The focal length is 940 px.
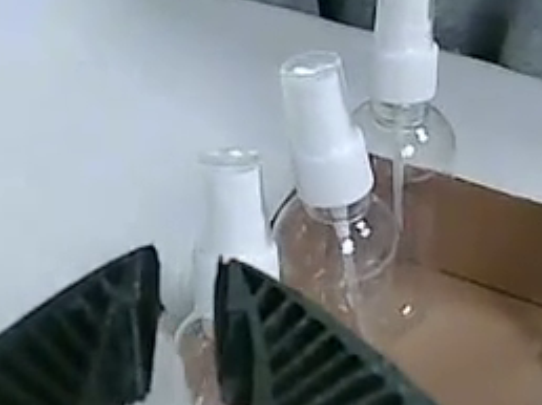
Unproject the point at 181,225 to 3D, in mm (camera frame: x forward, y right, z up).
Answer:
(449, -43, -11)

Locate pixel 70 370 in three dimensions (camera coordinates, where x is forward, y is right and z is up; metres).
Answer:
(0.109, -0.023, -0.019)

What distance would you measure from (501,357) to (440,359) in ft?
0.081

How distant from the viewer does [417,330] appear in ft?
1.360

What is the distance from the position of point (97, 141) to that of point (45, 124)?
0.109ft

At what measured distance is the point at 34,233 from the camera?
0.444 meters

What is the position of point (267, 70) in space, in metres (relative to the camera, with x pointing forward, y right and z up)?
(0.540, -0.002, 0.076)

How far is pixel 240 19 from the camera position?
22.60 inches

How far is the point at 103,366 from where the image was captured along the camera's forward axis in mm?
114

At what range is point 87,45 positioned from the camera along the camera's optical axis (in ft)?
1.815

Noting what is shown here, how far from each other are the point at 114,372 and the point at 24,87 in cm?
43.0

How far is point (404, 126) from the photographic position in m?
0.344

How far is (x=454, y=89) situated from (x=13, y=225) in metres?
0.256

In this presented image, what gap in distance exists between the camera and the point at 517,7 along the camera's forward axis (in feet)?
1.669

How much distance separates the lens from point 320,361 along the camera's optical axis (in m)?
0.112

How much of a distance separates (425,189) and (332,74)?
0.102 meters

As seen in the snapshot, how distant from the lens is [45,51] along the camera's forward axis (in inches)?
21.53
